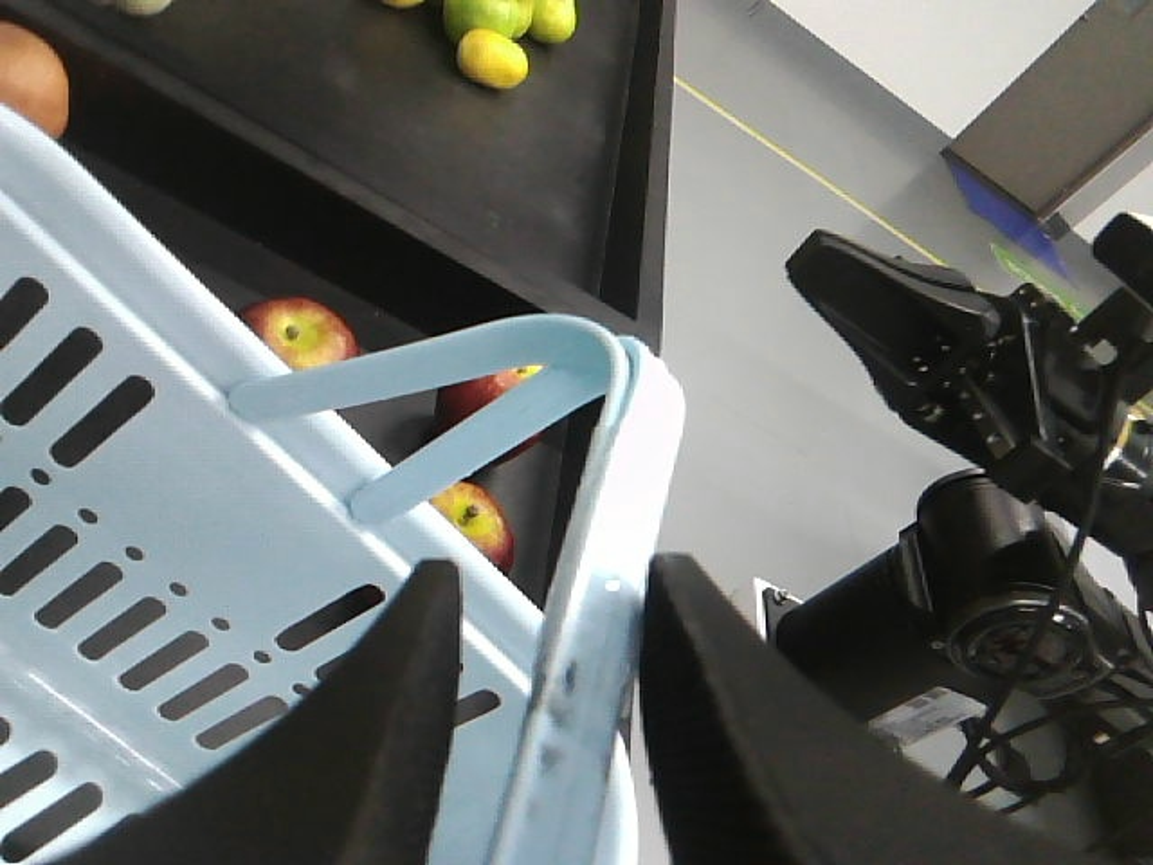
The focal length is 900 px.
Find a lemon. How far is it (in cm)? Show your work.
Location: (490, 58)
Edge pixels: (457, 48), (527, 71)
Span in pixels = sqrt((527 - 457)^2 + (71 - 48)^2) = 74 px
Physical span ≈ 7.4 cm
Distance = focal length * physical span / span in pixels = 900 * 7.4 / 74 = 90.0 cm
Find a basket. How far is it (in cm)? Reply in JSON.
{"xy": [206, 536], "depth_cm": 26.3}
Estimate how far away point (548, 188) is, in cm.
87.6
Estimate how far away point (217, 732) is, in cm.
30.5
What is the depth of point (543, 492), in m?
0.628
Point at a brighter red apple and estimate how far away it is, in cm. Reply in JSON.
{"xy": [298, 328], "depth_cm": 49.4}
